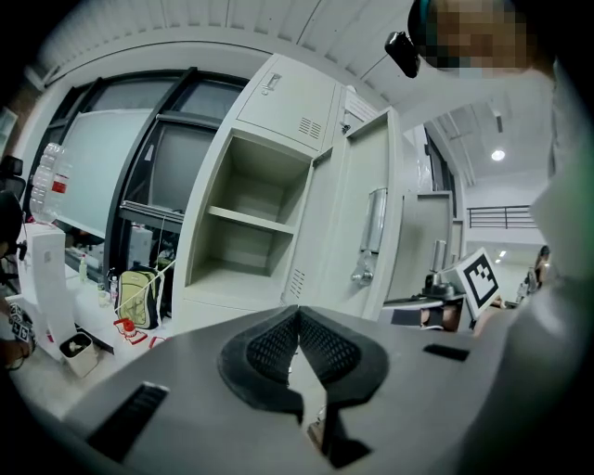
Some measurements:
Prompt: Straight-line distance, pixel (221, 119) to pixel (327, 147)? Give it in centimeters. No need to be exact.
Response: Roughly 110 cm.

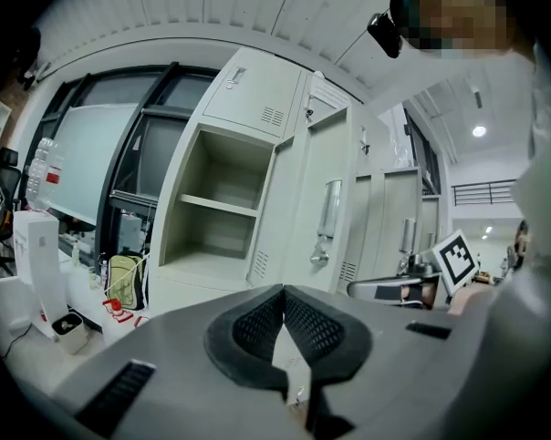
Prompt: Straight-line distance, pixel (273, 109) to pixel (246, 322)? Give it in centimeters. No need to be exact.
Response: Roughly 53 cm.

